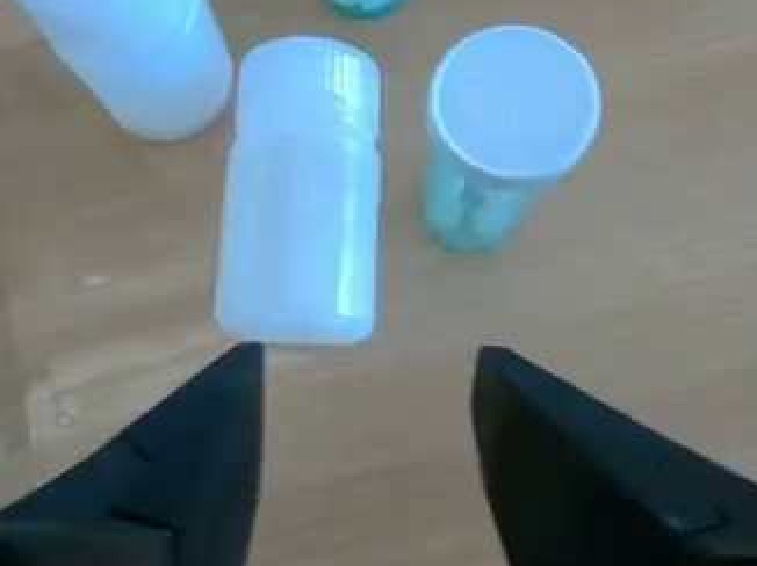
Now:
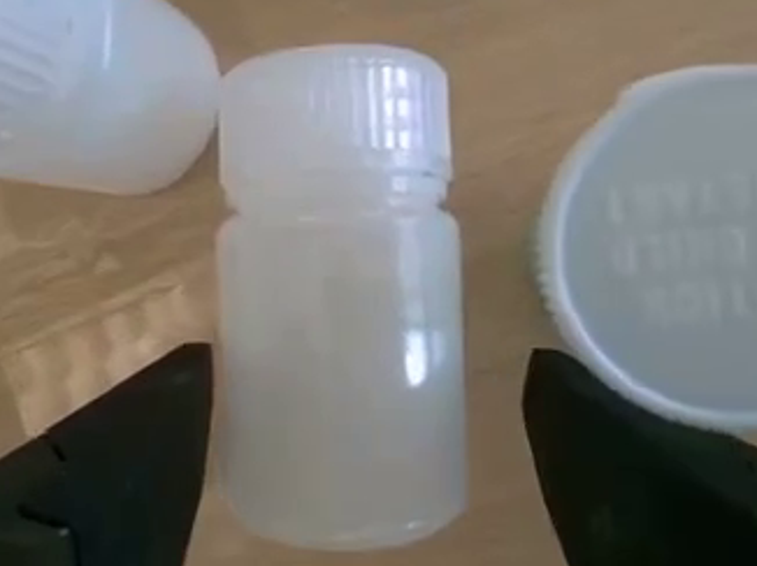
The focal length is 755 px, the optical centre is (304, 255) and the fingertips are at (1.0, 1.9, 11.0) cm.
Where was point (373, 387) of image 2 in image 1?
[324, 229]
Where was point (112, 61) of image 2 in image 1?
[188, 33]
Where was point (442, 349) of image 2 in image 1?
[366, 223]
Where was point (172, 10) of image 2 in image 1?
[215, 23]
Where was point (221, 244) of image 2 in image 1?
[229, 158]
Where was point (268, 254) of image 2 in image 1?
[263, 153]
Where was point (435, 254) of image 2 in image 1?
[366, 165]
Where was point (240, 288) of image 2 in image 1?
[238, 179]
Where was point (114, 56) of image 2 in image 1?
[189, 32]
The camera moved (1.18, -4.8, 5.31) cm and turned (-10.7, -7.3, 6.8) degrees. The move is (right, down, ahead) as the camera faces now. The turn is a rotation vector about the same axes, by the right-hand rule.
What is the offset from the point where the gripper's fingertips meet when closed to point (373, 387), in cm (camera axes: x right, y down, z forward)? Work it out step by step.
Same point in image 1: (324, 229)
Lens distortion: small
Corrected for the turn = (324, 229) rotated by (10.7, 7.3, -6.8) degrees = (411, 76)
Shift in y = 76 − 387 = -311 px
Pixels from centre = 76 − 255 = -179 px
Depth = (focal length × move down − pixels from centre × move ahead) ÷ shift = (755 × (-4.8) − (-179) × 5.31) ÷ (-311) = (-3624 − (-950.49)) ÷ (-311) = -2673.51 ÷ (-311) = 8.6 cm
Right of the camera = (x − centre x) × depth ÷ focal length = (373 − 304) × 8.6 ÷ 755 = 0.8 cm
Down from the camera = (y − centre y) × depth ÷ focal length = (387 − 255) × 8.6 ÷ 755 = 1.5 cm
Offset = (right, down, depth) − fingertips = (0.8, 1.5, 8.6) − (1.0, 1.9, 11.0) = (-0.2, -0.4, -2.4) cm
Would the fingertips close on that exact spot? maybe
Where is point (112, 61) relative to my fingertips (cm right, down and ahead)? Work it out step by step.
Same point in image 1: (188, 33)
Lens distortion: small
Corrected for the turn = (188, 33) rotated by (10.7, 7.3, -6.8) degrees = (245, -115)
Shift in y = -115 − 61 = -176 px
Pixels from centre = -115 − 255 = -370 px
Depth = (focal length × move down − pixels from centre × move ahead) ÷ shift = (755 × (-4.8) − (-370) × 5.31) ÷ (-176) = (-3624 − (-1964.7)) ÷ (-176) = -1659.3 ÷ (-176) = 9.4 cm
Right of the camera = (x − centre x) × depth ÷ focal length = (112 − 304) × 9.4 ÷ 755 = -2.4 cm
Down from the camera = (y − centre y) × depth ÷ focal length = (61 − 255) × 9.4 ÷ 755 = -2.4 cm
Offset = (right, down, depth) − fingertips = (-2.4, -2.4, 9.4) − (1.0, 1.9, 11.0) = (-3.4, -4.3, -1.6) cm
Would the fingertips close on that exact spot? no
